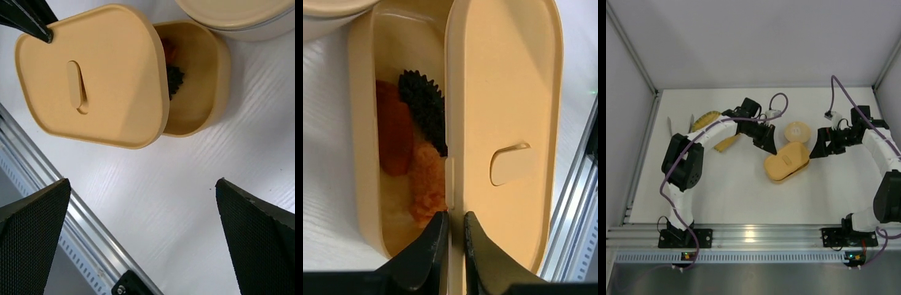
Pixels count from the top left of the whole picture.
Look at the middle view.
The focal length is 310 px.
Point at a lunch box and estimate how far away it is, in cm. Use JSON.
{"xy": [364, 171], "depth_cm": 19.4}
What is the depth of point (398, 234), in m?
0.24
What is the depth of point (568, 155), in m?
0.40
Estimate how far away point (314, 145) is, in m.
0.20
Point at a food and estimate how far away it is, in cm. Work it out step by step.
Position in the image: (395, 136)
Opposite edges: (393, 84), (398, 175)
Apparent size = √((398 - 393)² + (175 - 84)²) = 91 px
True size ≈ 6.2 cm
Distance from the camera = focal length × true size / apparent size = 310 × 6.2 / 91 = 21.1 cm
